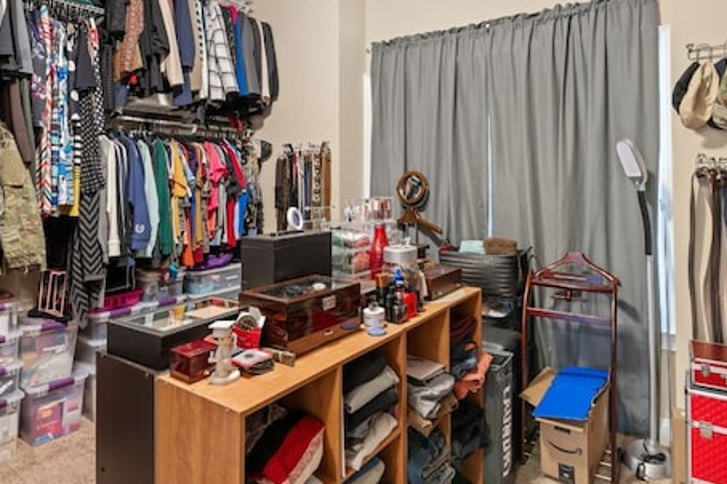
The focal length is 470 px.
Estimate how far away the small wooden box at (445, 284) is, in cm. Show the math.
Edge pixels: (425, 281), (461, 281)
True span ≈ 14.3 cm
Span in pixels = 461 − 425 = 36 px
Depth = focal length × true span ÷ span in pixels = 470 × 14.3 ÷ 36 = 186.7 cm
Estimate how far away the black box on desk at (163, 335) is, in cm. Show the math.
Edge pixels: (106, 345), (238, 313)
True span ≈ 34.5 cm
Span in pixels = √((238 − 106)² + (345 − 313)²) = 136 px
Depth = focal length × true span ÷ span in pixels = 470 × 34.5 ÷ 136 = 119.2 cm
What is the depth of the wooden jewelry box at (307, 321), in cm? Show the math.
Edge pixels: (244, 306), (354, 281)
True span ≈ 30.8 cm
Span in pixels = √((354 − 244)² + (306 − 281)²) = 113 px
Depth = focal length × true span ÷ span in pixels = 470 × 30.8 ÷ 113 = 128.1 cm
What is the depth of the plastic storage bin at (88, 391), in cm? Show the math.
Edge pixels: (85, 362), (85, 417)
True span ≈ 32.0 cm
Span in pixels = 417 − 362 = 55 px
Depth = focal length × true span ÷ span in pixels = 470 × 32.0 ÷ 55 = 273.5 cm
